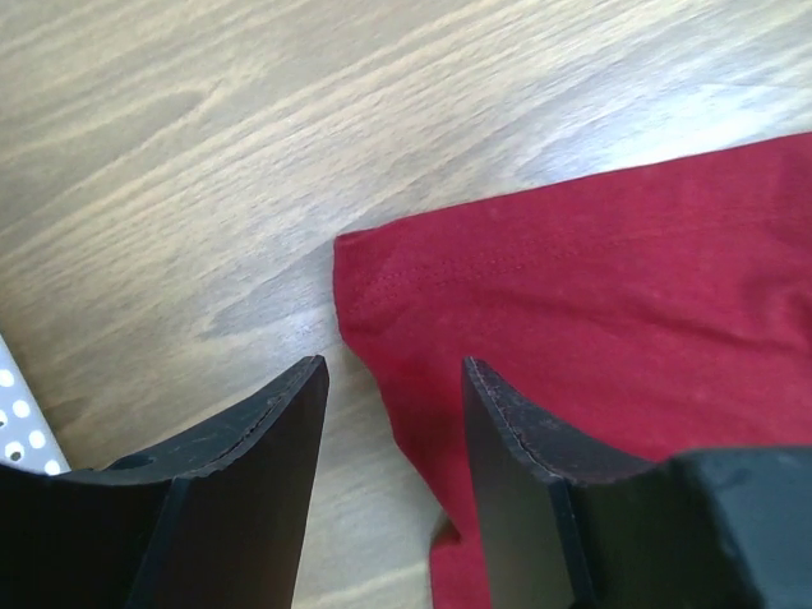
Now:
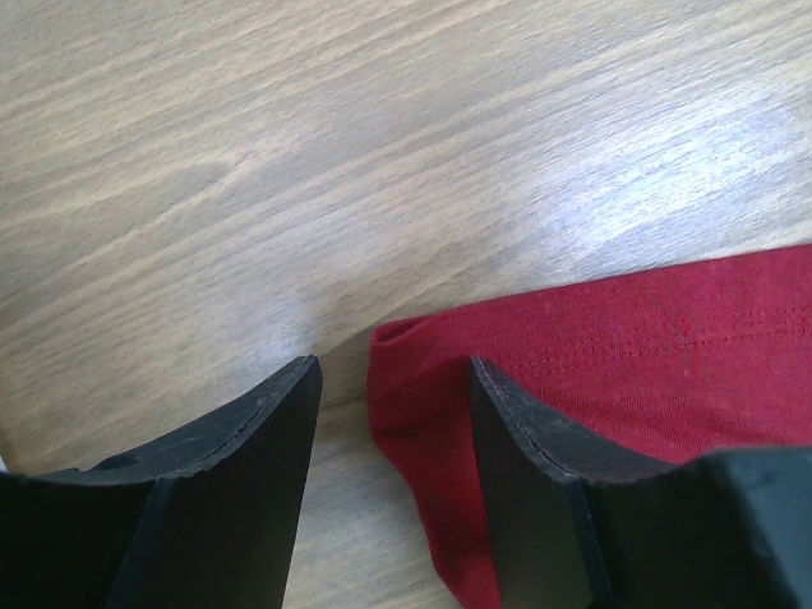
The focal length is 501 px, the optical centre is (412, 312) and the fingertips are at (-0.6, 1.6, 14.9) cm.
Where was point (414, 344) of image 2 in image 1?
[375, 247]
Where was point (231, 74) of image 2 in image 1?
[201, 9]
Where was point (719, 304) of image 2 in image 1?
[651, 204]
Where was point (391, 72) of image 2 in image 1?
[344, 1]
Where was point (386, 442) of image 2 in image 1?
[354, 339]
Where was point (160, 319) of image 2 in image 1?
[149, 236]
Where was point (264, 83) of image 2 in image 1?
[232, 16]
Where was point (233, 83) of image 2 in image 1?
[203, 17]
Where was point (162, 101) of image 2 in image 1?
[141, 37]
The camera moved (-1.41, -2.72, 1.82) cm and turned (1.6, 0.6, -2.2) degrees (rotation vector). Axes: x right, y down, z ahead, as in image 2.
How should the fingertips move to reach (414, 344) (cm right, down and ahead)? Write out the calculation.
Match in image 1: (375, 247)
Lens distortion: small
Without the rotation = (375, 247) rotated by (-1.6, -0.6, 2.2) degrees = (372, 260)
Disparity in y = 260 − 344 = -84 px
Pixels from centre = 260 − 312 = -52 px
Depth = (focal length × move down − pixels from centre × move ahead) ÷ disparity = (501 × (-2.72) − (-52) × 1.82) ÷ (-84) = (-1362.72 − (-94.64)) ÷ (-84) = -1268.08 ÷ (-84) = 15.1 cm
Right of the camera = (x − centre x) × depth ÷ focal length = (414 − 412) × 15.1 ÷ 501 = 0.1 cm
Down from the camera = (y − centre y) × depth ÷ focal length = (344 − 312) × 15.1 ÷ 501 = 1.0 cm
From the fingertips = (right, down, depth) − fingertips = (0.1, 1.0, 15.1) − (-0.6, 1.6, 14.9) = (0.7, -0.6, 0.2) cm
Between the fingers? maybe
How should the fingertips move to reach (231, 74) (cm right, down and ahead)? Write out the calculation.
Match in image 1: (201, 9)
Lens distortion: small
Without the rotation = (201, 9) rotated by (-1.6, -0.6, 2.2) degrees = (210, 19)
Disparity in y = 19 − 74 = -55 px
Pixels from centre = 19 − 312 = -293 px
Depth = (focal length × move down − pixels from centre × move ahead) ÷ disparity = (501 × (-2.72) − (-293) × 1.82) ÷ (-55) = (-1362.72 − (-533.26)) ÷ (-55) = -829.46 ÷ (-55) = 15.1 cm
Right of the camera = (x − centre x) × depth ÷ focal length = (231 − 412) × 15.1 ÷ 501 = -5.5 cm
Down from the camera = (y − centre y) × depth ÷ focal length = (74 − 312) × 15.1 ÷ 501 = -7.2 cm
From the fingertips = (right, down, depth) − fingertips = (-5.5, -7.2, 15.1) − (-0.6, 1.6, 14.9) = (-4.9, -8.8, 0.2) cm
Between the fingers? no
